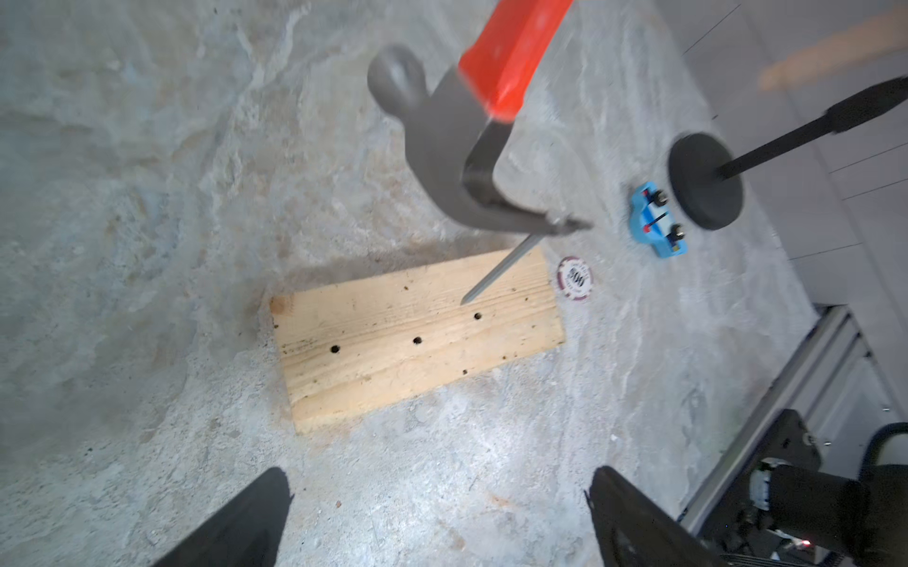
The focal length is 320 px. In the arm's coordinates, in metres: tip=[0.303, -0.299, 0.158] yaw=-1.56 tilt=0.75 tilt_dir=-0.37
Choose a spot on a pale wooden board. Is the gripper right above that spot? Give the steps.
Pale wooden board: pixel (370, 315)
Spot straight below the gripper: (375, 415)
Offset right in the picture ~ -0.011 m
Offset up in the picture ~ 0.061 m
Picture right, in the arm's axes = (cos(yaw), sin(yaw)) = (cos(-1.56), sin(-1.56)) = (0.011, -1.000)
Picture up, in the arm's axes = (-sin(yaw), cos(yaw)) = (1.000, 0.011)
Move = offset right * picture right + offset up * picture up = -0.011 * (0.011, -1.000) + 0.061 * (1.000, 0.011) = (0.061, 0.012) m
New position = tip + move = (0.303, -0.299) + (0.061, 0.012) = (0.364, -0.287) m
Distance to move = sqrt(0.061**2 + 0.012**2) = 0.062 m
Lined up (within 0.02 m)? 0.062 >= 0.02, so no
